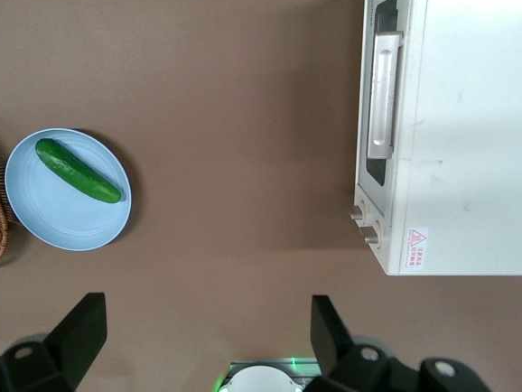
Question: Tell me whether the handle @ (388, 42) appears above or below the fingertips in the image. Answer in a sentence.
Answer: The handle @ (388, 42) appears above the fingertips in the image.

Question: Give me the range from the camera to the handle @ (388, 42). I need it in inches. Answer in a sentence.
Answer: The z-distance from the camera to the handle @ (388, 42) is 14.0 in.

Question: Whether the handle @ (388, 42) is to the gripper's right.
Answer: Yep

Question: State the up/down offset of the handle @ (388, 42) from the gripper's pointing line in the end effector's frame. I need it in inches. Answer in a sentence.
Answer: In tool coordinates, the vertical delta from the gripper's pointing axis to the handle @ (388, 42) is 6.4 in up.

